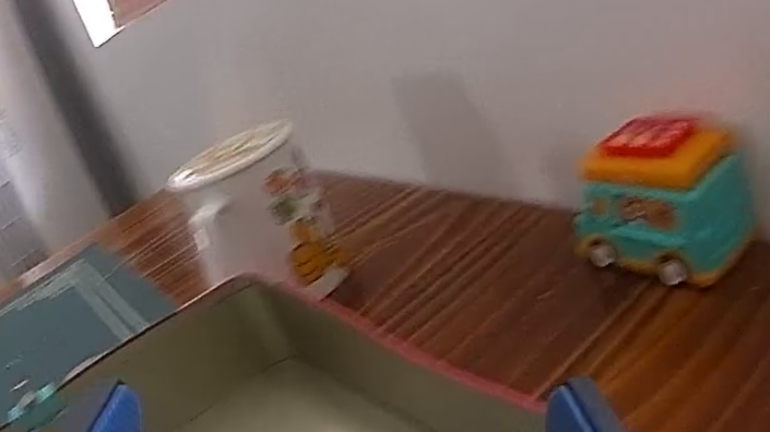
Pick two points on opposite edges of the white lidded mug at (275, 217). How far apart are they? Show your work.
True size ≈ 8.2 cm
Opposite edges: (198, 251), (321, 197)
Size in the image = √((321 − 198)² + (251 − 197)²) = 134 px
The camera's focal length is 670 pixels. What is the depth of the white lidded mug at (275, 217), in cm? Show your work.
Depth = focal length × true size ÷ size in the image = 670 × 8.2 ÷ 134 = 41.0 cm
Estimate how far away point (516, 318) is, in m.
0.32
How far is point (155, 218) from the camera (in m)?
0.75
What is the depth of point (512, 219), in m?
0.40
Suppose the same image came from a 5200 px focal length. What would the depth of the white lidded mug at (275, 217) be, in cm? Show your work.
Depth = focal length × true size ÷ size in the image = 5200 × 8.2 ÷ 134 = 318.2 cm
